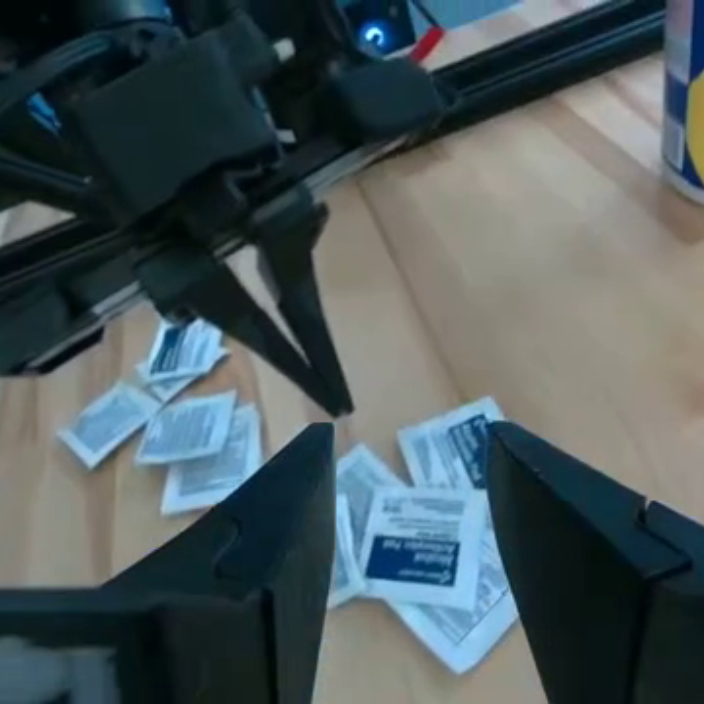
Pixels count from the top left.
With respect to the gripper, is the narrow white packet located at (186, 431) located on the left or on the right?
For the narrow white packet located at (186, 431), it's left.

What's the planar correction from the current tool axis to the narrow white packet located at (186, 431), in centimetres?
The in-plane displacement from the gripper axis to the narrow white packet located at (186, 431) amounts to 10.7 cm left and 10.4 cm down.

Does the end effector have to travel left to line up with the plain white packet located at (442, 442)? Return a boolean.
False

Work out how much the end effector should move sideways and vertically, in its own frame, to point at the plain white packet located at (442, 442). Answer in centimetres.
To center the plain white packet located at (442, 442) on the tool axis, the gripper moves 2.5 cm right and 8.7 cm down.

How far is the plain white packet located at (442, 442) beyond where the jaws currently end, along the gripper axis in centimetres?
About 16.6 cm.

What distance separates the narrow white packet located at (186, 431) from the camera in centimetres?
Maybe 34.2 cm.

